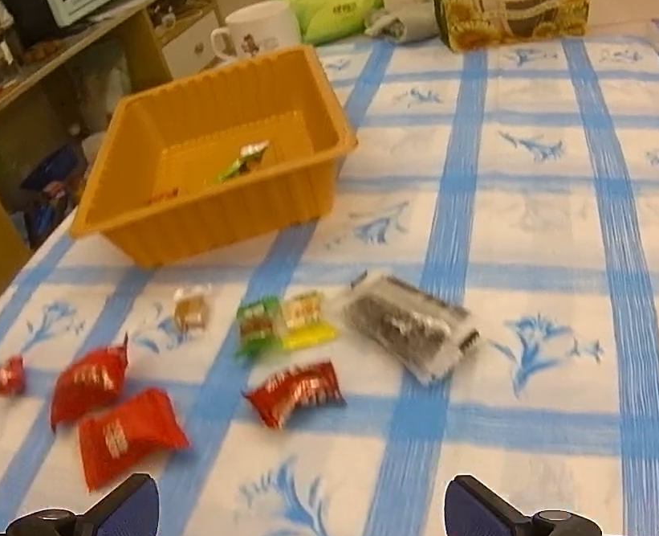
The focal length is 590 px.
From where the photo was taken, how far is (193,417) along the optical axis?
1.108 feet

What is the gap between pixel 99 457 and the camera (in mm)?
310

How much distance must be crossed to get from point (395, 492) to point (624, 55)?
0.588 m

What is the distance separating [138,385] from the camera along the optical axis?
36.7 centimetres

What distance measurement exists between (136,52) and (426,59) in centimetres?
89.0

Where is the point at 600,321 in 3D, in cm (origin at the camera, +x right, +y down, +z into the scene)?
(15.9, 2.8, 32.8)

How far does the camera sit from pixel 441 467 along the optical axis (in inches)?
10.99

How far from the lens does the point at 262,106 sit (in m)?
0.631

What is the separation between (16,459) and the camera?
0.338m

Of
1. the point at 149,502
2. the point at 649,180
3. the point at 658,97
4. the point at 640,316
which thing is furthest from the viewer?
the point at 658,97

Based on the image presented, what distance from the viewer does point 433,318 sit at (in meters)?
0.328

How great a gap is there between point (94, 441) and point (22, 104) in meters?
1.380

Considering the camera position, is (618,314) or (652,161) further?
(652,161)

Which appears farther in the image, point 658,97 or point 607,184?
point 658,97

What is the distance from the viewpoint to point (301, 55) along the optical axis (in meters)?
0.610

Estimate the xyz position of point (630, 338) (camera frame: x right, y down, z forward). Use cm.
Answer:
(17.3, 3.6, 31.3)

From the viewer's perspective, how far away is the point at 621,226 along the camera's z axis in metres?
0.390

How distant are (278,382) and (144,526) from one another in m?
0.220

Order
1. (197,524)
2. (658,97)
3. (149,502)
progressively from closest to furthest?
(149,502) → (197,524) → (658,97)

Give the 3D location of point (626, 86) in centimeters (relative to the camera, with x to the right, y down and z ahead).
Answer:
(30.8, -19.6, 55.4)

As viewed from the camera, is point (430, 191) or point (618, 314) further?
point (430, 191)

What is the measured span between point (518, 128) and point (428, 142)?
3.33 inches

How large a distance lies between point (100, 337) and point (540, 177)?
358 millimetres
